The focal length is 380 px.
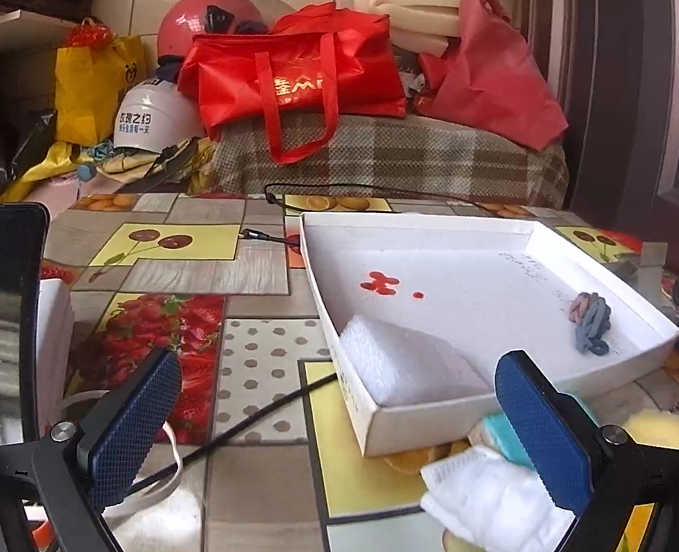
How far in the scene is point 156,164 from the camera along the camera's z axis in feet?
2.12

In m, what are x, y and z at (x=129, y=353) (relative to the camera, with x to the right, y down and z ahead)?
(-0.145, 0.056, 0.230)

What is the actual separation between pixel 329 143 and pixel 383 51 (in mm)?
207

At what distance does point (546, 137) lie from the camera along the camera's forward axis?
62.3cm

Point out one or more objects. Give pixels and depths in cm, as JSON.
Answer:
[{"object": "white charger", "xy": [58, 334], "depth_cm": 19.6}, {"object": "white foam block", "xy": [405, 359], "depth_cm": 18.1}, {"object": "shallow white box", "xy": [614, 279], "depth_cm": 31.6}, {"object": "white padded cloth", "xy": [497, 500], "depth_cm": 12.2}]

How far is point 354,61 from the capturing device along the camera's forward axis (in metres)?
0.57

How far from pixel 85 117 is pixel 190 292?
60.2 cm

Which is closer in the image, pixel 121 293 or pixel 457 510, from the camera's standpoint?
pixel 457 510

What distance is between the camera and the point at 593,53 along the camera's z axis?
58.8cm

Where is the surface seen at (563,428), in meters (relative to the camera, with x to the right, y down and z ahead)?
(0.050, 0.035, 0.069)

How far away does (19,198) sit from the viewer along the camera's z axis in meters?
0.61

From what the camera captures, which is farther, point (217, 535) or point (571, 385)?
point (571, 385)

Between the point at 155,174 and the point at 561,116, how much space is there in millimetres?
804

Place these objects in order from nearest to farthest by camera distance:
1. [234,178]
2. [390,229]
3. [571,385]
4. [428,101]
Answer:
[571,385] → [390,229] → [234,178] → [428,101]

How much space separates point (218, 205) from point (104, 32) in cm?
49.8

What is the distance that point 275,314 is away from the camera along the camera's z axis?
295mm

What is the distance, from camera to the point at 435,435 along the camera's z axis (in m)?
0.18

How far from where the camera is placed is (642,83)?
605 mm
